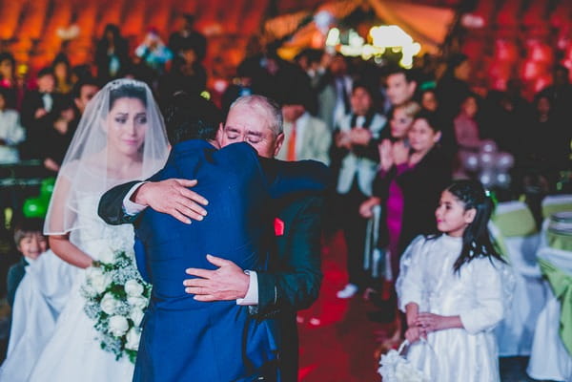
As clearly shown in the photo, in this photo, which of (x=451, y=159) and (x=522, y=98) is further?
(x=522, y=98)

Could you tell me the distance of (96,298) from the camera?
2.58 metres

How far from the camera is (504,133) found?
6.16 meters

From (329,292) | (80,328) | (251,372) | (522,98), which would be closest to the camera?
(251,372)

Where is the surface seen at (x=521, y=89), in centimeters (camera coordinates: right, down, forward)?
(342, -147, 916)

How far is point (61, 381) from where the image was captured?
266cm

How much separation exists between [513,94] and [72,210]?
608cm

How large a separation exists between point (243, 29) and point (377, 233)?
989cm

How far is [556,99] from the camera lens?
6.16m

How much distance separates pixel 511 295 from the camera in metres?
2.90

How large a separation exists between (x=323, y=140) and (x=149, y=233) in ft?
11.8

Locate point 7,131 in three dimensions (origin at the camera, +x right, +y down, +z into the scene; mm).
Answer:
(-2580, -551, 5852)

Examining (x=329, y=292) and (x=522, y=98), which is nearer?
(x=329, y=292)

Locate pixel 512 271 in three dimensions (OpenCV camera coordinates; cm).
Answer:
(107, 38, 298)

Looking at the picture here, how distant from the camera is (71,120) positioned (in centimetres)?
529

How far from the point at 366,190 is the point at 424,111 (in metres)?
1.22

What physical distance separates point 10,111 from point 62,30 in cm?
665

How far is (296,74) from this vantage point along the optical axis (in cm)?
532

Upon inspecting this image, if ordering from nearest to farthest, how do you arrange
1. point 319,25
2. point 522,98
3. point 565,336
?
point 565,336 < point 522,98 < point 319,25

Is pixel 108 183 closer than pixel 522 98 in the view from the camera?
Yes

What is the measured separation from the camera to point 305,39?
1380 cm

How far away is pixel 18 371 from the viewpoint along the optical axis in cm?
314

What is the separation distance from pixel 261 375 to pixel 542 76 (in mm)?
10517
